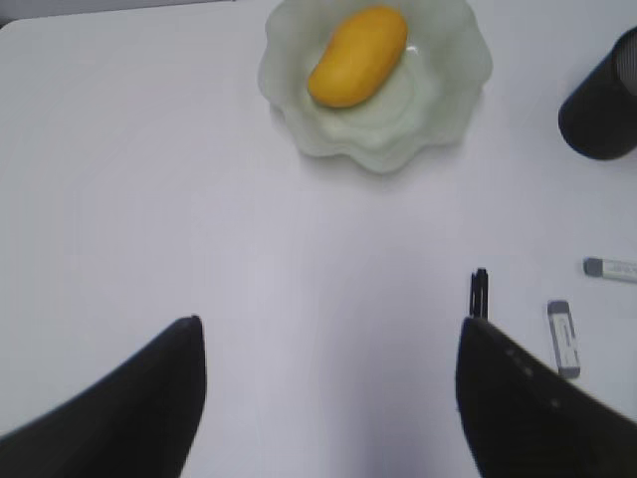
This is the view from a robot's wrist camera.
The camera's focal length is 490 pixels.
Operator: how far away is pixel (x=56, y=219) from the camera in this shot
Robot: Around 18.4 inches.
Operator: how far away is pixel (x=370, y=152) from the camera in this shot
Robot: Around 18.2 inches.
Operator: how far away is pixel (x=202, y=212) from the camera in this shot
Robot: Around 18.4 inches.
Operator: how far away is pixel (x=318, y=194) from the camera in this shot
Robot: Around 18.5 inches.
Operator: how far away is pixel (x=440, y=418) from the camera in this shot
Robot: Around 16.2 inches.
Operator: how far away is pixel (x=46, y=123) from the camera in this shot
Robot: Around 19.5 inches.
